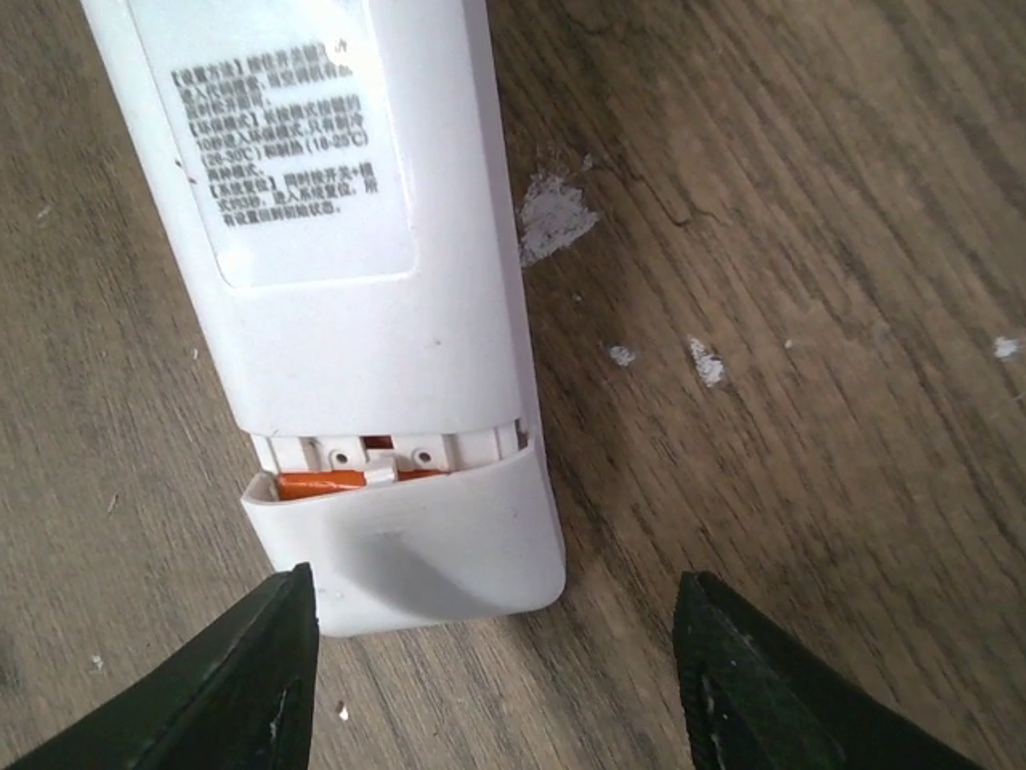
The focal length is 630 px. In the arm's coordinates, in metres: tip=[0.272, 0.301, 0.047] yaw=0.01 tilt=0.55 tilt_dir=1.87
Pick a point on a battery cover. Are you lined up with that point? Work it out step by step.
Battery cover: pixel (419, 547)
Where the gripper would land: (537, 583)
Gap right in the picture: about -0.020 m
Gap up in the picture: about 0.007 m
Picture right, in the arm's axes = (cos(yaw), sin(yaw)) = (cos(0.01), sin(0.01)) = (1.000, 0.010)
Picture up, in the arm's axes = (-sin(yaw), cos(yaw)) = (-0.010, 1.000)
Move = gap right * picture right + gap up * picture up = -0.020 * (1.000, 0.010) + 0.007 * (-0.010, 1.000) = (-0.020, 0.007) m
Goal = tip + move = (0.272, 0.301) + (-0.020, 0.007) = (0.252, 0.308) m
Distance to move = sqrt((-0.020)^2 + 0.007^2) = 0.021 m
Lined up (within 0.02 m)? 0.021 >= 0.02, so no
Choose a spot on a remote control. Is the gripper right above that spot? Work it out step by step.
Remote control: pixel (339, 241)
Where the gripper would land: (537, 583)
Gap right in the picture: about -0.023 m
Gap up in the picture: about 0.053 m
Picture right, in the arm's axes = (cos(yaw), sin(yaw)) = (cos(0.01), sin(0.01)) = (1.000, 0.010)
Picture up, in the arm's axes = (-sin(yaw), cos(yaw)) = (-0.010, 1.000)
Move = gap right * picture right + gap up * picture up = -0.023 * (1.000, 0.010) + 0.053 * (-0.010, 1.000) = (-0.024, 0.053) m
Goal = tip + move = (0.272, 0.301) + (-0.024, 0.053) = (0.248, 0.354) m
Distance to move = sqrt((-0.024)^2 + 0.053^2) = 0.058 m
Lined up (within 0.02 m)? 0.058 >= 0.02, so no
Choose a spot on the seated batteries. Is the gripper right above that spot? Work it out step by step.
Seated batteries: pixel (323, 478)
Where the gripper would land: (537, 583)
Gap right in the picture: about -0.036 m
Gap up in the picture: about 0.018 m
Picture right, in the arm's axes = (cos(yaw), sin(yaw)) = (cos(0.01), sin(0.01)) = (1.000, 0.010)
Picture up, in the arm's axes = (-sin(yaw), cos(yaw)) = (-0.010, 1.000)
Move = gap right * picture right + gap up * picture up = -0.036 * (1.000, 0.010) + 0.018 * (-0.010, 1.000) = (-0.036, 0.018) m
Goal = tip + move = (0.272, 0.301) + (-0.036, 0.018) = (0.236, 0.319) m
Distance to move = sqrt((-0.036)^2 + 0.018^2) = 0.040 m
Lined up (within 0.02 m)? 0.040 >= 0.02, so no
